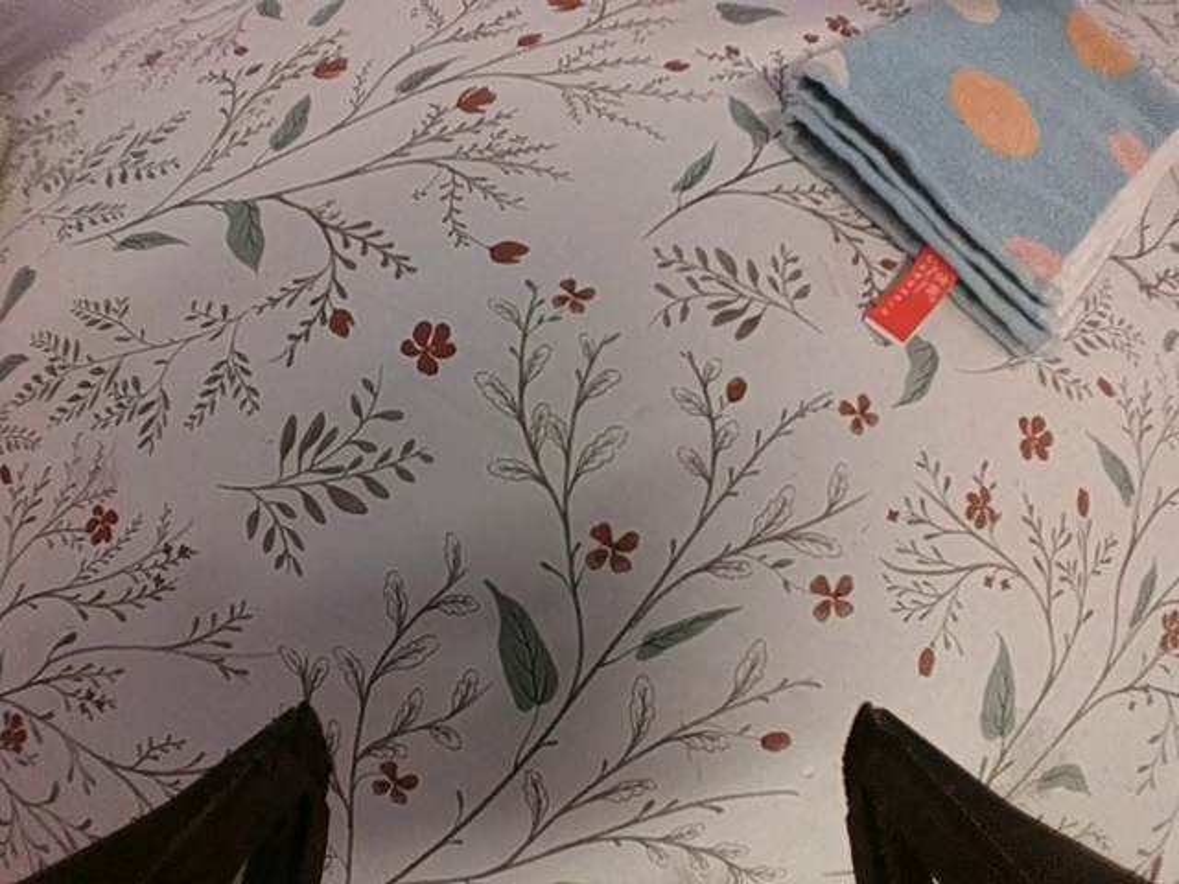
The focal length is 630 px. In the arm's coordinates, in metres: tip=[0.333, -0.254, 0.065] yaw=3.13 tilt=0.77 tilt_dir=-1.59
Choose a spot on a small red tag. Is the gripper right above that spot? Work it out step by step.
Small red tag: at (903, 312)
Where the gripper would land: (584, 709)
Offset right in the image ≈ 0.102 m
Offset up in the image ≈ 0.113 m
Image right, in the arm's axes = (cos(yaw), sin(yaw)) = (cos(3.13), sin(3.13)) = (-1.000, 0.012)
Image up, in the arm's axes = (-sin(yaw), cos(yaw)) = (-0.012, -1.000)
Move = offset right × image right + offset up × image up = 0.102 × (-1.000, 0.012) + 0.113 × (-0.012, -1.000) = (-0.103, -0.112) m
New position = tip + move = (0.333, -0.254) + (-0.103, -0.112) = (0.230, -0.366) m
Length of the move = √((-0.103)² + (-0.112)²) = 0.152 m
Lined up (within 0.02 m)? 0.152 ≥ 0.02, so no
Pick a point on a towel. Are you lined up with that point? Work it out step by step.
Towel: at (997, 129)
Where the gripper would land: (584, 709)
Offset right in the image ≈ 0.165 m
Offset up in the image ≈ 0.196 m
Image right, in the arm's axes = (cos(yaw), sin(yaw)) = (cos(3.13), sin(3.13)) = (-1.000, 0.012)
Image up, in the arm's axes = (-sin(yaw), cos(yaw)) = (-0.012, -1.000)
Move = offset right × image right + offset up × image up = 0.165 × (-1.000, 0.012) + 0.196 × (-0.012, -1.000) = (-0.167, -0.194) m
New position = tip + move = (0.333, -0.254) + (-0.167, -0.194) = (0.166, -0.448) m
Length of the move = √((-0.167)² + (-0.194)²) = 0.256 m
Lined up (within 0.02 m)? 0.256 ≥ 0.02, so no
